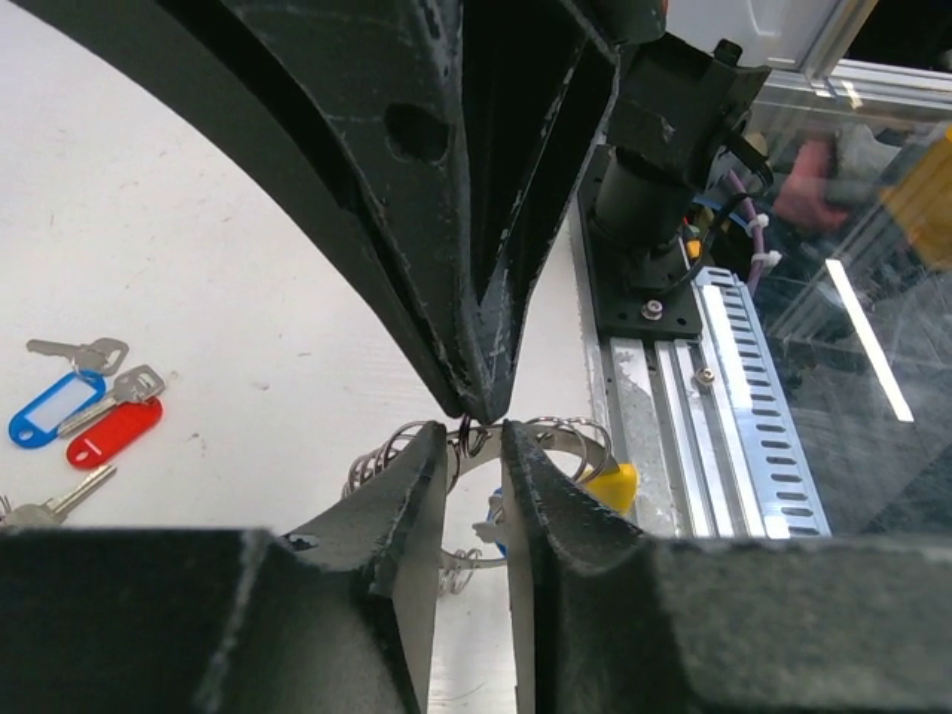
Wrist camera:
to line up with the gripper, the red tag should go in the frame to the right.
Shifting the blue-tagged key seen at (34,424) onto where the red tag seen at (127,423) is means going, along the camera's axes, 4 cm right, 0 cm up and 1 cm forward.
